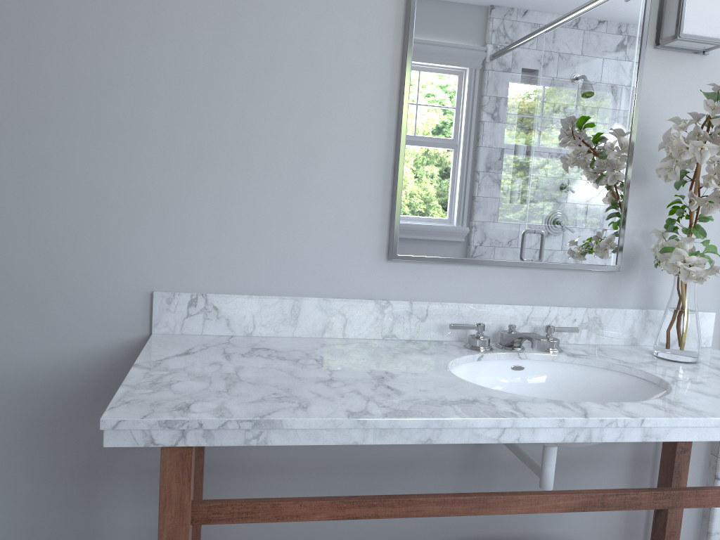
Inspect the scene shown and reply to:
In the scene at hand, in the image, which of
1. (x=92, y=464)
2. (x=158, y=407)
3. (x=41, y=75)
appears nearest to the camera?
(x=158, y=407)

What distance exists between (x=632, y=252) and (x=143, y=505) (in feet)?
5.13

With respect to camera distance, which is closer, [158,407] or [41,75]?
[158,407]

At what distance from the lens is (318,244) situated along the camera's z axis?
1678 millimetres

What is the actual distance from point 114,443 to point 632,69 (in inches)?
64.0

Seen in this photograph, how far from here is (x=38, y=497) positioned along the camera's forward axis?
5.31 ft

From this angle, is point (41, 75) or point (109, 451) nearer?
point (41, 75)

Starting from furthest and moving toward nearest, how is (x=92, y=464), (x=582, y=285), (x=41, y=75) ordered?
1. (x=582, y=285)
2. (x=92, y=464)
3. (x=41, y=75)

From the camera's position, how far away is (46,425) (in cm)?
160

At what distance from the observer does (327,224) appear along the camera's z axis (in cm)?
168

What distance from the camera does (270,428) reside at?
41.6 inches

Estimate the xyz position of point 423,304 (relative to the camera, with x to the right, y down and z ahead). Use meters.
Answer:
(0.18, 0.10, 1.73)

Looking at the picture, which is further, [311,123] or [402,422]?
[311,123]

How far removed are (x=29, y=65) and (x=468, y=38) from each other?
110cm

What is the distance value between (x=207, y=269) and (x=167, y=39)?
58cm

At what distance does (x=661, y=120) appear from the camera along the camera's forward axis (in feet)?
5.99

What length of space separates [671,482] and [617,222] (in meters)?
0.80

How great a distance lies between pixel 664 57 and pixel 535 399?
3.79 feet

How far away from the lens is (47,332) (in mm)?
1573

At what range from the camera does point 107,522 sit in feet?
5.44

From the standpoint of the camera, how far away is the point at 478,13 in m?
1.66

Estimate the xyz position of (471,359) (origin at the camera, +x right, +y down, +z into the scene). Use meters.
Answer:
(0.29, 0.23, 1.61)

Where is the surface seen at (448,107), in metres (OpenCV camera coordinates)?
(0.24, -0.44, 1.67)
